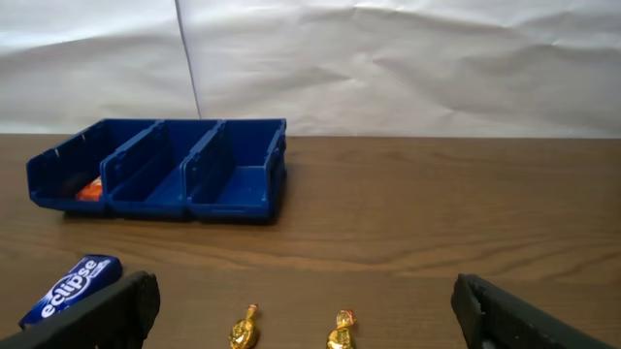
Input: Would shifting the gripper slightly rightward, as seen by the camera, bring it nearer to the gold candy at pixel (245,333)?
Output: no
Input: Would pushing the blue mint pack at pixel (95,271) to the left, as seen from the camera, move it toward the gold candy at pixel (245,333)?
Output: no
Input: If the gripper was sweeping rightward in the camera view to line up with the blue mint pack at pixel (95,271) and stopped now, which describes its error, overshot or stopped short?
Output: overshot
